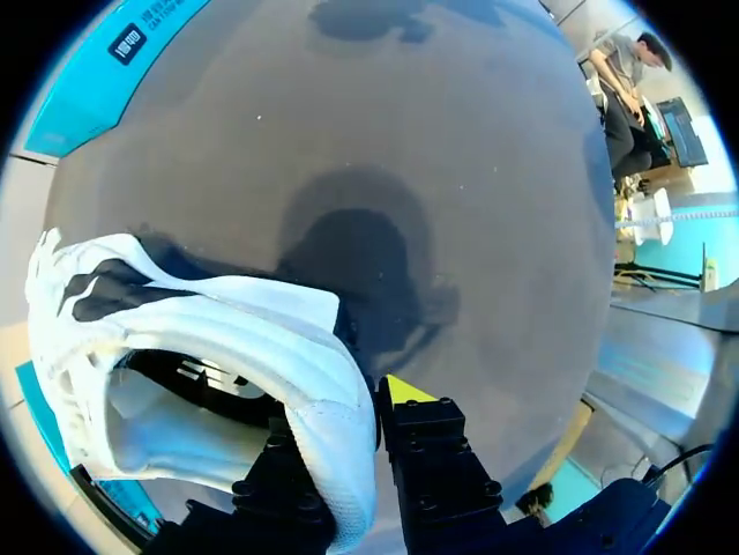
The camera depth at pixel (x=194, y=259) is fifteen centimetres.
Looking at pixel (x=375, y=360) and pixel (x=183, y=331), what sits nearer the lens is pixel (x=183, y=331).
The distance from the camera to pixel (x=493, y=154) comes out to sixteen centimetres.
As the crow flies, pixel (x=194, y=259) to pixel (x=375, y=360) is sixteen centimetres.
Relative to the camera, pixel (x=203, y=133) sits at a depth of fourteen centimetres.
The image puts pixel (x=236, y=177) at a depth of fifteen centimetres.
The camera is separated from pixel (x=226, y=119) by fourteen centimetres.
